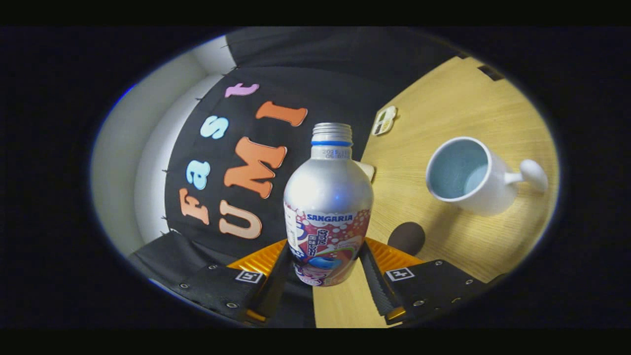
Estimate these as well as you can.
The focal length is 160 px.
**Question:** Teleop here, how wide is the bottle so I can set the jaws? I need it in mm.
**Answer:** 58 mm

